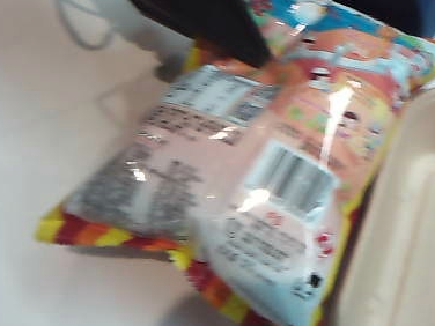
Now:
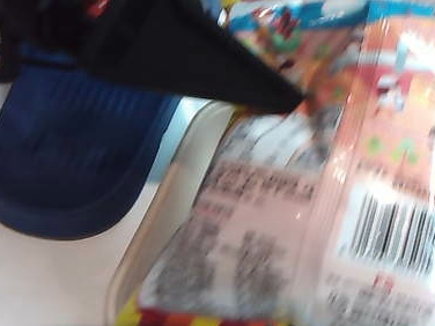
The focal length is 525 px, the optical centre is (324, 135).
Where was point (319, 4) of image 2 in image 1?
moved
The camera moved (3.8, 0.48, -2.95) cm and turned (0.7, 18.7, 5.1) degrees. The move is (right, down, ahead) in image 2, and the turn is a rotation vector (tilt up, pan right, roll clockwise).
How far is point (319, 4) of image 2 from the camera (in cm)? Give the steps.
Same point in image 1: it moved, so can't triangulate
Depth: about 22.2 cm
